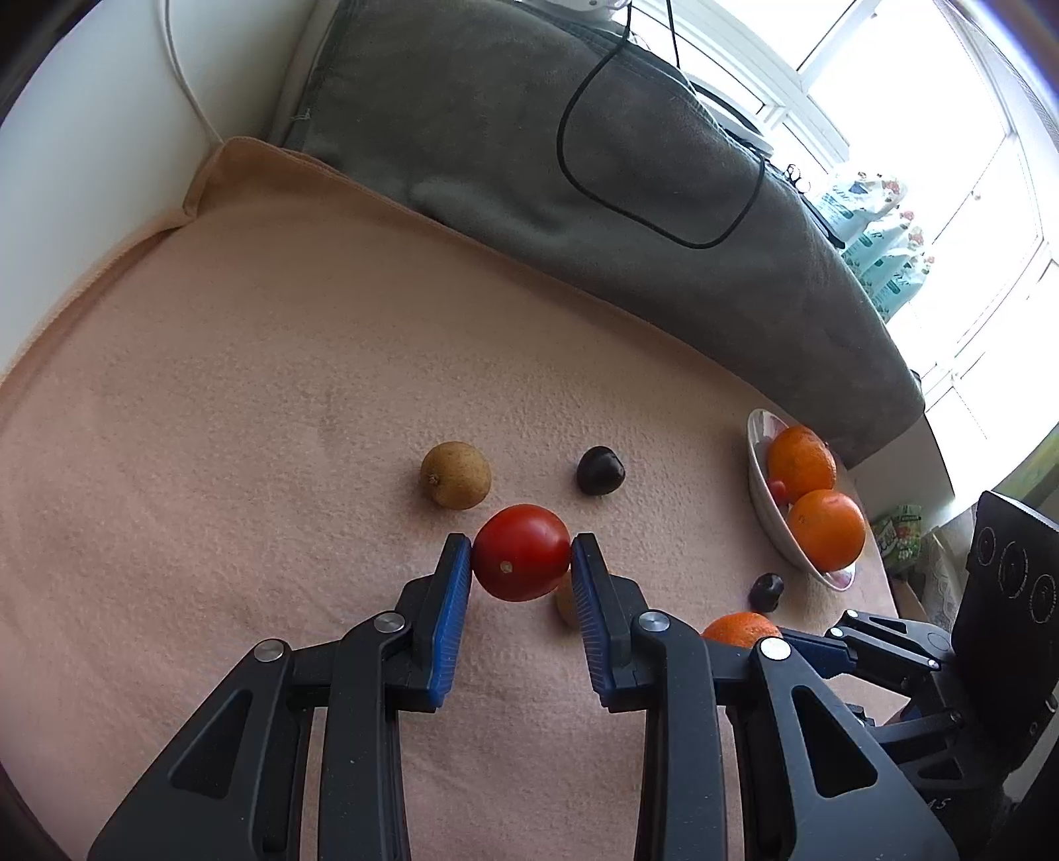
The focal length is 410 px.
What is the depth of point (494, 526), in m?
0.120
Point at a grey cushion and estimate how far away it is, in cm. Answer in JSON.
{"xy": [474, 132], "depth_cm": 22.5}
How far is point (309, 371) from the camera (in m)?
0.161
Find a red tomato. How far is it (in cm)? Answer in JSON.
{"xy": [521, 560], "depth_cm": 11.5}
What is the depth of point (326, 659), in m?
0.070
